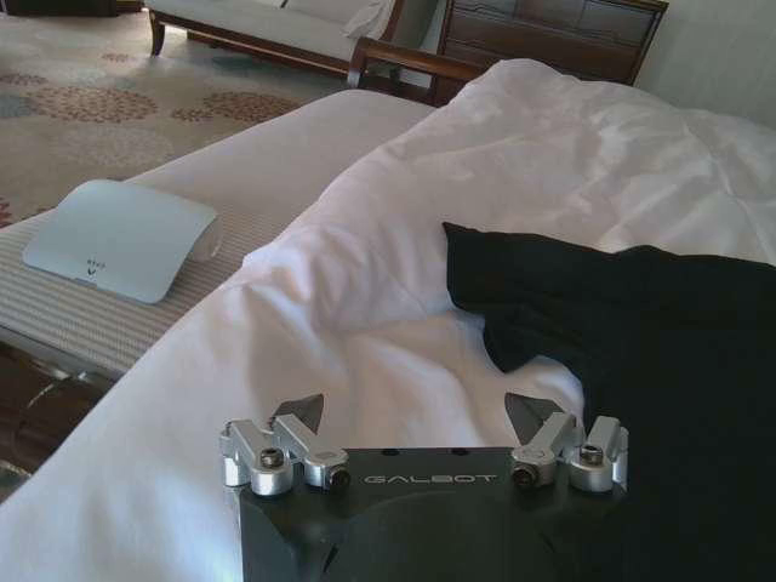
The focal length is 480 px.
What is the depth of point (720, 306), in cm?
38.7
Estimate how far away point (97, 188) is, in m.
0.61
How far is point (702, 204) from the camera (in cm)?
63.2
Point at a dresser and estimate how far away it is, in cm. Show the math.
Pixel: (591, 39)
Opposite edges: (440, 42), (650, 42)
Span in the image = 650 − 440 = 210 px
Physical span ≈ 113.2 cm
Depth = focal length × physical span ÷ span in the image = 480 × 113.2 ÷ 210 = 258.7 cm
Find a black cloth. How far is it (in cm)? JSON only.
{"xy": [663, 334], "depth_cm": 35.6}
